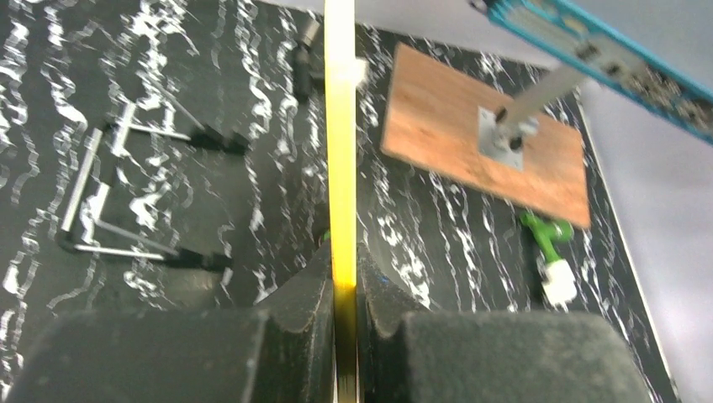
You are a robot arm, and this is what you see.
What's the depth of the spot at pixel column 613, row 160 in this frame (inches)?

31.4 in

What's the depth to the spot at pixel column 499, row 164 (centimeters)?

63.6 cm

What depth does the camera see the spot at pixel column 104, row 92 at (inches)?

17.0 in

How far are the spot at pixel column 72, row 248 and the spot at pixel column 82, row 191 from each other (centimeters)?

6.2 cm

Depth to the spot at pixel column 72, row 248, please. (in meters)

0.370 m

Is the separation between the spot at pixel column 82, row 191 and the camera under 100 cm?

yes

